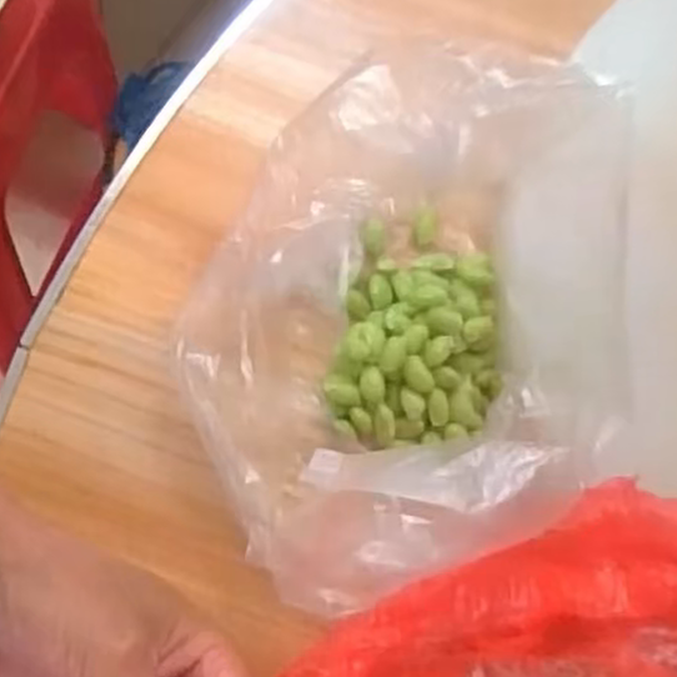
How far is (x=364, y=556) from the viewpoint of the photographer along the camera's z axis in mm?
348

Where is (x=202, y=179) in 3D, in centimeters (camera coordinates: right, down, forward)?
(-6.7, -7.5, 42.7)

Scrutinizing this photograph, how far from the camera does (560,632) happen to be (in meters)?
0.310

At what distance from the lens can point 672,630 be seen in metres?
0.302

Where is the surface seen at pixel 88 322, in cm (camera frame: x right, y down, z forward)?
(-11.7, -0.7, 39.8)

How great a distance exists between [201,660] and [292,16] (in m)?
0.324

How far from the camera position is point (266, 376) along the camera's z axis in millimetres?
389

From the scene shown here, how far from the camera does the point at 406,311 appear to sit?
16.06 inches

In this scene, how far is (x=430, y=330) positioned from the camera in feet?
1.314

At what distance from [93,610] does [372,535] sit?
12.4cm

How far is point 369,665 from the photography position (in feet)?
1.025

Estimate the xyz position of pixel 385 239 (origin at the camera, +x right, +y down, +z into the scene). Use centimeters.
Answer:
(1.9, -4.5, 43.8)

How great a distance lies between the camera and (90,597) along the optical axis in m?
0.274

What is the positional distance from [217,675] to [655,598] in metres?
0.149

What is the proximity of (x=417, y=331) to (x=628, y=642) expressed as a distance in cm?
15.5

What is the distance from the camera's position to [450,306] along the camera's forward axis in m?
0.407
